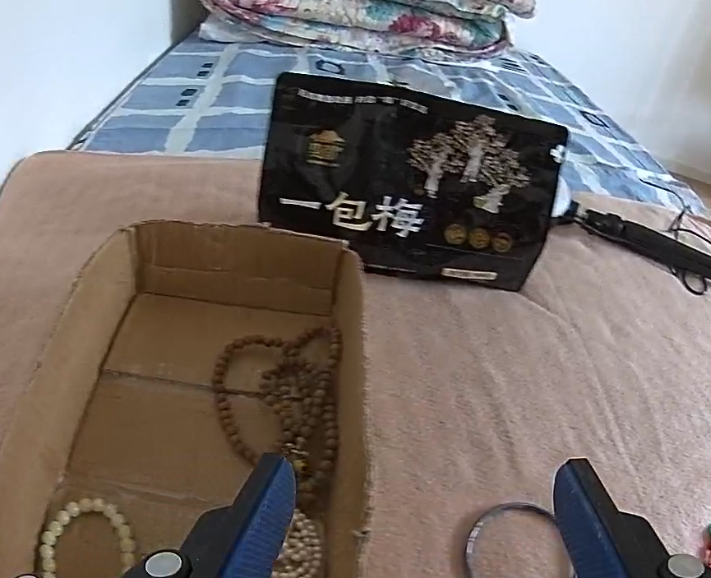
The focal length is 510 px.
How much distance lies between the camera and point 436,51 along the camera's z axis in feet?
3.471

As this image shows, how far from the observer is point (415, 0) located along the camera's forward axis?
38.41 inches

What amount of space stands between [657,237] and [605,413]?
29.4 cm

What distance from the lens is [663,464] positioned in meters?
0.304

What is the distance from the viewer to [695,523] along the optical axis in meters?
0.265

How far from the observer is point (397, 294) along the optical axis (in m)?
0.408

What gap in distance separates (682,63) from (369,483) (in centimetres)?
199.2

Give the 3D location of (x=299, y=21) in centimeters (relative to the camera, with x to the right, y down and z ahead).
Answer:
(-13.4, -57.3, 98.1)

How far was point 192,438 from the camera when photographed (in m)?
0.276

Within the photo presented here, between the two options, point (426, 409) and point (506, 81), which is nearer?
point (426, 409)

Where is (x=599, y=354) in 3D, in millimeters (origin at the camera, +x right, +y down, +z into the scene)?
(202, 53, 386)

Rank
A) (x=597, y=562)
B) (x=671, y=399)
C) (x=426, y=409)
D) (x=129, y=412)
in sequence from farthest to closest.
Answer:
(x=671, y=399) → (x=426, y=409) → (x=129, y=412) → (x=597, y=562)

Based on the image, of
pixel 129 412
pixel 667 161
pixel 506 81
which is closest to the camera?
pixel 129 412

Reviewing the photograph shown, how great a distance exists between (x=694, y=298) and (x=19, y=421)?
621 mm

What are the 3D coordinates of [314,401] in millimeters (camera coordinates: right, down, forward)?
(-24, 64, 285)

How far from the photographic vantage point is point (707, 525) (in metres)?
0.263

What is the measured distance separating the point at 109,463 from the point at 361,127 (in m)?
0.286

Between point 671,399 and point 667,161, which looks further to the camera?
point 667,161

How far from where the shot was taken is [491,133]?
1.212 ft

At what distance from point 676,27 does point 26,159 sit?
193.8cm

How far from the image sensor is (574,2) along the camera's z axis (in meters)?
1.374

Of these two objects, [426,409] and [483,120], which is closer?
[426,409]

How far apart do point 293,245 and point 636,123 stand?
1.837 metres
